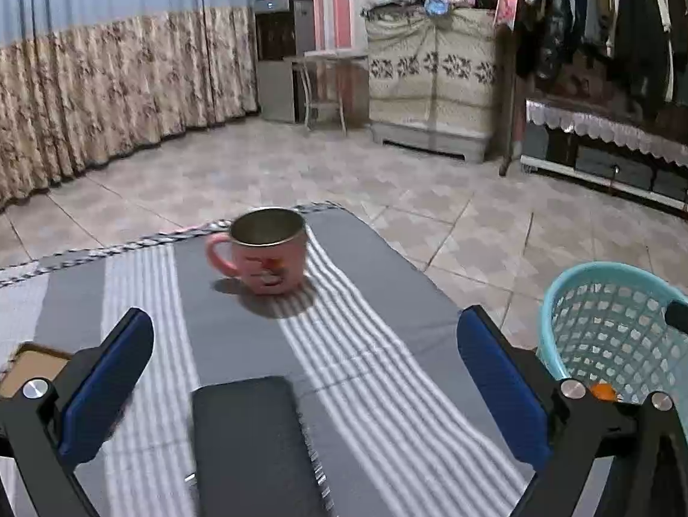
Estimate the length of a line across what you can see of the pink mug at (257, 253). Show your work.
Physical span: about 9.1 cm
Edges: (257, 209), (257, 294)
Apparent span = 294 - 209 = 85 px
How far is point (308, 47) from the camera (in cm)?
274.1
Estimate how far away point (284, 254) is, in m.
0.34
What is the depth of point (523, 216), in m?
1.42
